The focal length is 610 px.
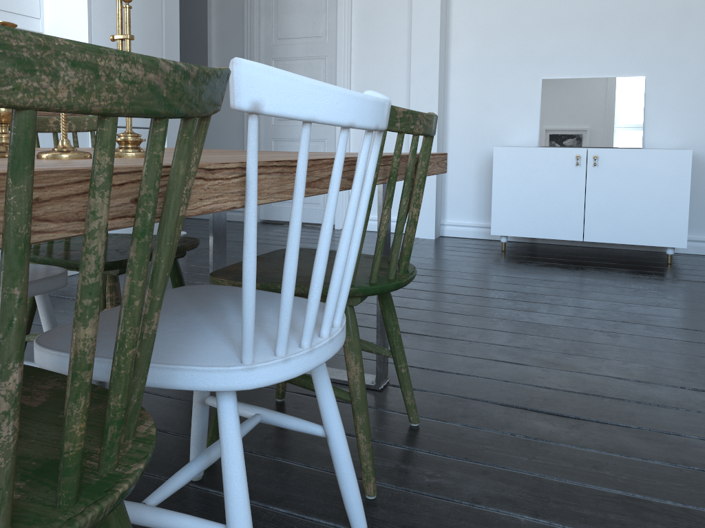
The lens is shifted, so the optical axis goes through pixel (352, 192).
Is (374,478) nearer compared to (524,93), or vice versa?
(374,478)

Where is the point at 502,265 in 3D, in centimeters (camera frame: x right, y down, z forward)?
(93, 46, 375)

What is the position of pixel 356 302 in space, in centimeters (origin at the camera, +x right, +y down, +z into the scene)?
(1, 24, 130)

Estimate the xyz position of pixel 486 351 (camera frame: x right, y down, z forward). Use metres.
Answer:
(0.48, 0.58, 2.18)

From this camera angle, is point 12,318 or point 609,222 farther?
point 609,222

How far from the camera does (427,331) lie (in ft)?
7.93

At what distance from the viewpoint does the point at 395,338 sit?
1.56 metres

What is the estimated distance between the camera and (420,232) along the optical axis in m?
4.77

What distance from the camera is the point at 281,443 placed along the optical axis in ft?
4.92

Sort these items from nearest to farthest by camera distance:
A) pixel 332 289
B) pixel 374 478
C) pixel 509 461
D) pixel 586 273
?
pixel 332 289 → pixel 374 478 → pixel 509 461 → pixel 586 273

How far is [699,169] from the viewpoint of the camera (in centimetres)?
419

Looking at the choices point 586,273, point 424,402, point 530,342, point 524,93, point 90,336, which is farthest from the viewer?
point 524,93

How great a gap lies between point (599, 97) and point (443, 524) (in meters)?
3.81

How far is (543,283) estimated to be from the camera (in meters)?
3.27

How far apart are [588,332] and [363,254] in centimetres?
127

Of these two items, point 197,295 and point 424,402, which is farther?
point 424,402

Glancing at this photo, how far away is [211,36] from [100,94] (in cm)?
544

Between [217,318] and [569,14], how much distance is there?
4138mm

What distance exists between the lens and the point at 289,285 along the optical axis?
2.72ft

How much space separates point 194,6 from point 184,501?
16.7 feet

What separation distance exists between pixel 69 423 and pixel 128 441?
0.14 metres

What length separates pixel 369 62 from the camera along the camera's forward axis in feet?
16.5

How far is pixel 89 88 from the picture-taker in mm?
425
